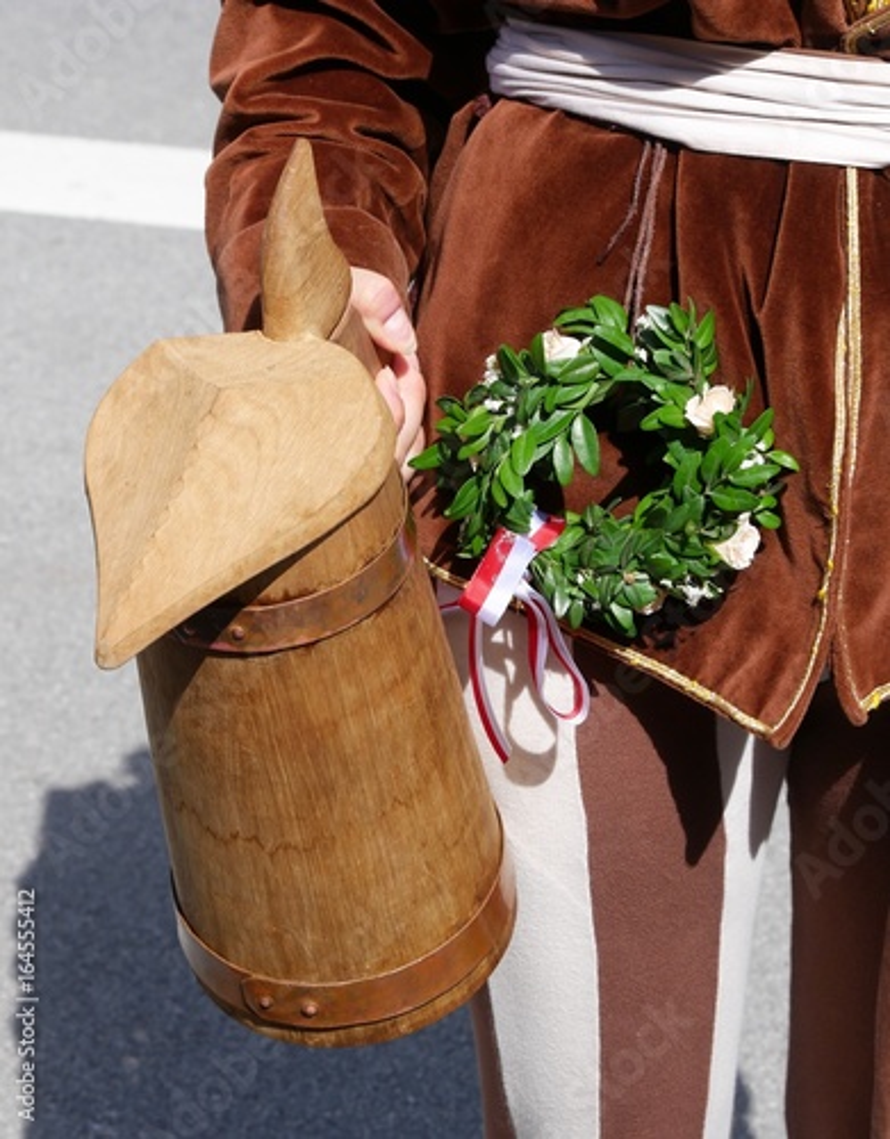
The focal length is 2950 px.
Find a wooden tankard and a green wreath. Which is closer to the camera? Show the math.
Wooden tankard: at (292, 664), depth ≈ 138.0 cm
Green wreath: at (567, 429), depth ≈ 153.7 cm
Compare the depths: 138.0 < 153.7
Closer to the camera: wooden tankard
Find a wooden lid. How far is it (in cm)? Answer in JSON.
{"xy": [235, 440], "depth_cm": 136.3}
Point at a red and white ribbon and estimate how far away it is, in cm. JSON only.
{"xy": [538, 613], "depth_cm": 155.7}
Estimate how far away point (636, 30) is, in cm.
154.3
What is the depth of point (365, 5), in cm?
162.3
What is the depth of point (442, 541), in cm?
160.4
